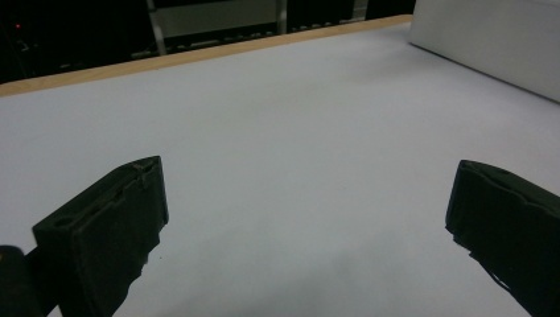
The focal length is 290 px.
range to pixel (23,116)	11.1 inches
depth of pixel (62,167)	9.0 inches
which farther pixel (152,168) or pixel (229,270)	pixel (229,270)
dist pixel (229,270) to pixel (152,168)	4.2 inches
